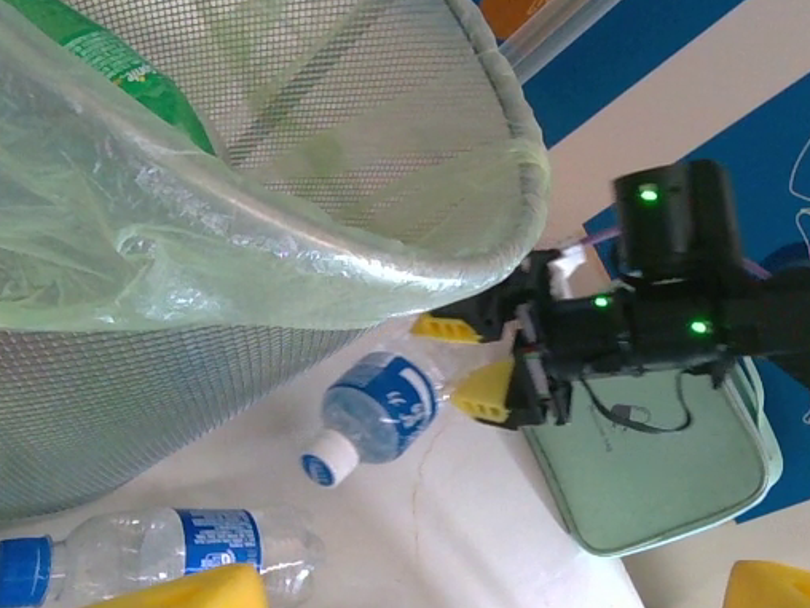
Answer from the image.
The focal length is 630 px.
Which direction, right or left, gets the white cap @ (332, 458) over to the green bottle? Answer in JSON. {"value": "left"}
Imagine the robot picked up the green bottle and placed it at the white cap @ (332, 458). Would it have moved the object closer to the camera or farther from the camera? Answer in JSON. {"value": "farther"}
